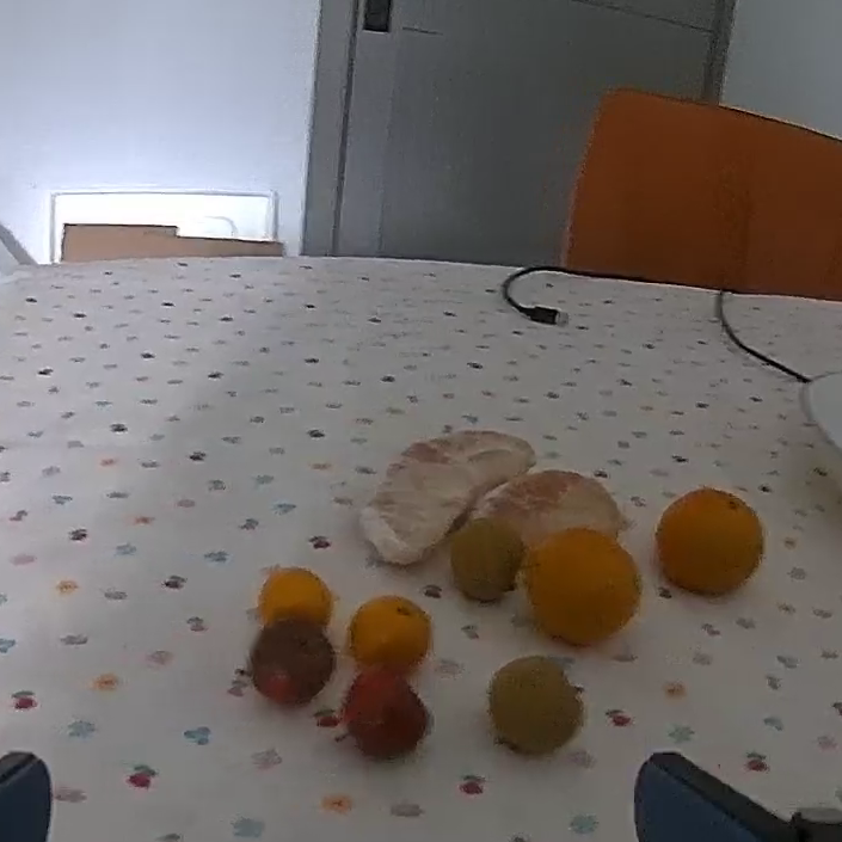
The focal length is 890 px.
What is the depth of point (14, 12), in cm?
143.9
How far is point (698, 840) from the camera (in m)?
0.112
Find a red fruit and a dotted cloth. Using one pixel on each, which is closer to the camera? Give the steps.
Red fruit: at (387, 719), depth ~ 23.7 cm
Dotted cloth: at (42, 563), depth ~ 30.5 cm
Depths: 23.7 < 30.5
Closer to the camera: red fruit
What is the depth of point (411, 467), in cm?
34.8
